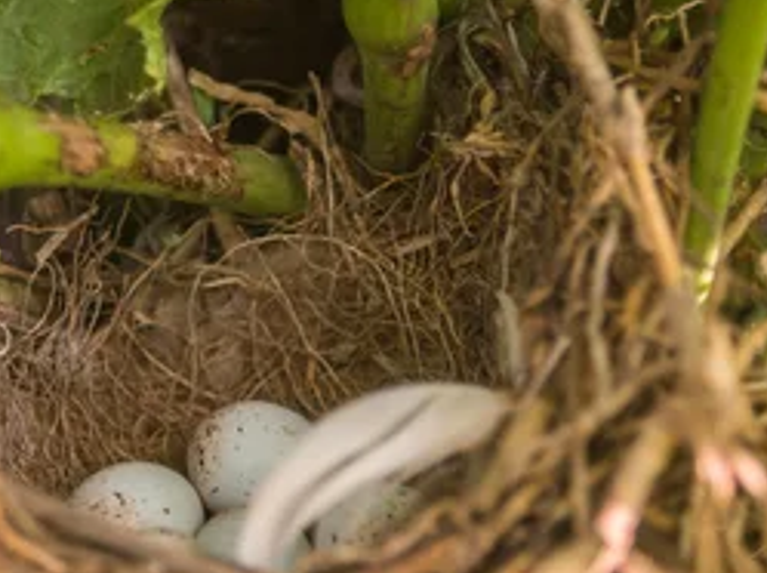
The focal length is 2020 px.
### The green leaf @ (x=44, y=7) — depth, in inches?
The green leaf @ (x=44, y=7) sits about 11.7 in away.

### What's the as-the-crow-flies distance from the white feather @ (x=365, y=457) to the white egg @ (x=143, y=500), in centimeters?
About 6.2 cm.

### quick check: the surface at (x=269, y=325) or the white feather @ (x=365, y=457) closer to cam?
The white feather @ (x=365, y=457) is in front.

